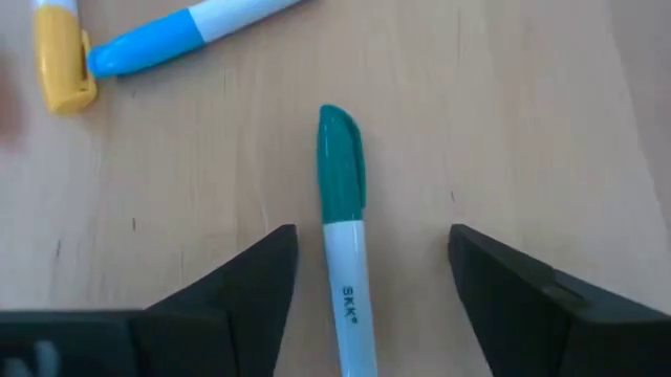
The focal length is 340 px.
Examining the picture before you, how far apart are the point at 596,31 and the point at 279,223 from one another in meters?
0.131

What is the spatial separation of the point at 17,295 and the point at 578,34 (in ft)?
0.670

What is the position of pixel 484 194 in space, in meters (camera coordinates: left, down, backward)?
(-0.049, 0.002, -0.110)

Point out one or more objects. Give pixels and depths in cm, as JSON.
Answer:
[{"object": "blue-capped marker", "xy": [179, 38], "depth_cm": 11.1}, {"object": "green-capped white marker", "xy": [343, 209], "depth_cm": 9.8}, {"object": "yellow cap", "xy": [58, 58], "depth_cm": 10.9}]

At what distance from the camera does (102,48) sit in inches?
4.33

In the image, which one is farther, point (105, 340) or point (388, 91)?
point (388, 91)

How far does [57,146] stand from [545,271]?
0.473ft

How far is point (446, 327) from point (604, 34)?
118 millimetres

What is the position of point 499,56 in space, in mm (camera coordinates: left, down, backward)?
(-58, -47, -120)

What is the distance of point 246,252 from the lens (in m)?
0.084

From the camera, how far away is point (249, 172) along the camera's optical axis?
110 millimetres

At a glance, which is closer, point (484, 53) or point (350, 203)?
point (350, 203)

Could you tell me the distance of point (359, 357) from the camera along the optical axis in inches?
3.70

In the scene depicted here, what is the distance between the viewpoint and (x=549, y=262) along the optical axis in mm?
107

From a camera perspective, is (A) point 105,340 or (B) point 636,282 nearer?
(A) point 105,340

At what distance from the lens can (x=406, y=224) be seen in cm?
10.8

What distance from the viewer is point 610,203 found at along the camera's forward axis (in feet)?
0.363

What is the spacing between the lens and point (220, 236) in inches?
4.19
